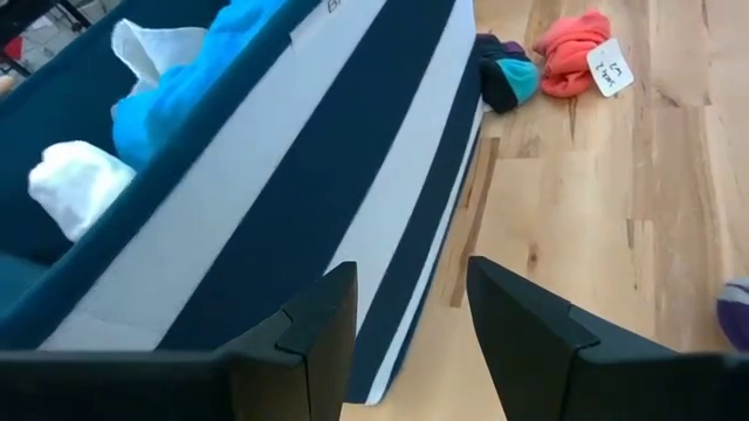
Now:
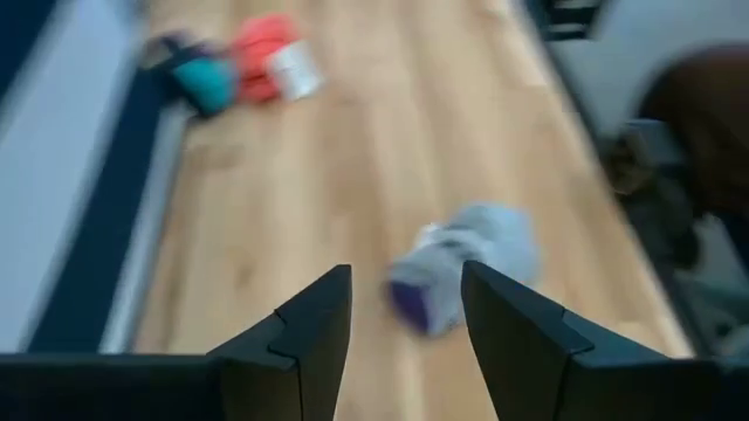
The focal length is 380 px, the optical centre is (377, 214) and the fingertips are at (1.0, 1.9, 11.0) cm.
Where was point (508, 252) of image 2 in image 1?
out of view
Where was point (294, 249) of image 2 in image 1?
[592, 242]
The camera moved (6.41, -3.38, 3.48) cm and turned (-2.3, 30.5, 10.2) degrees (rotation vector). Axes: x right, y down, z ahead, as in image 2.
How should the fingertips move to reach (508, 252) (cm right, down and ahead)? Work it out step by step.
Same point in image 1: out of view, so can't triangulate
Estimated depth ≈ 26.1 cm
Right of the camera = (x - centre x) × depth / focal length = (508 - 377) × 26.1 / 380 = 9.0 cm
Down from the camera = (y - centre y) × depth / focal length = (252 - 214) × 26.1 / 380 = 2.6 cm
From the fingertips = (right, down, depth) - fingertips = (9.0, 2.6, 26.1) - (1.0, 1.9, 11.0) = (8.0, 0.7, 15.1) cm
Between the fingers? no
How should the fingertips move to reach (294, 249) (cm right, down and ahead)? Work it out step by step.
Same point in image 1: (592, 242)
Lens distortion: small
Without the rotation = (592, 242) rotated by (2.3, -30.5, -10.2) degrees = (371, 207)
Disparity in x = 371 - 294 = 77 px
Pixels from centre = 371 - 377 = -6 px
Depth = (focal length × move right - pixels from centre × move ahead) / disparity = (380 × 6.41 - (-6) × 3.48) / 77 = (2435.8 - (-20.88)) / 77 = 2456.68 / 77 = 31.9 cm
Right of the camera = (x - centre x) × depth / focal length = (294 - 377) × 31.9 / 380 = -7.0 cm
Down from the camera = (y - centre y) × depth / focal length = (249 - 214) × 31.9 / 380 = 2.9 cm
From the fingertips = (right, down, depth) - fingertips = (-7.0, 2.9, 31.9) - (1.0, 1.9, 11.0) = (-8.0, 1.0, 20.9) cm
Between the fingers? no
